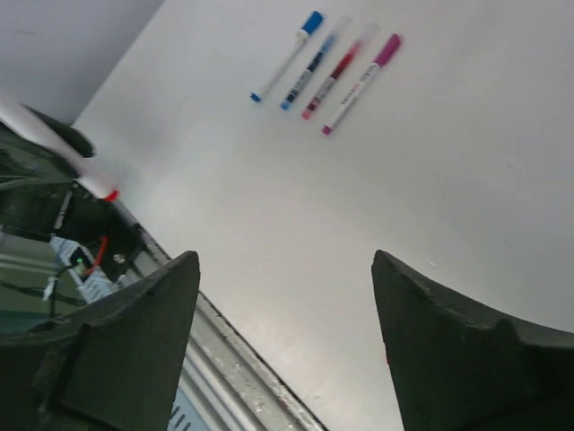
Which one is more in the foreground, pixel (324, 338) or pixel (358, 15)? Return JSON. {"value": "pixel (324, 338)"}
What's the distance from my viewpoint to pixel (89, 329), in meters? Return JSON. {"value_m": 0.072}
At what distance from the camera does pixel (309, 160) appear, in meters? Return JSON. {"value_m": 0.410}
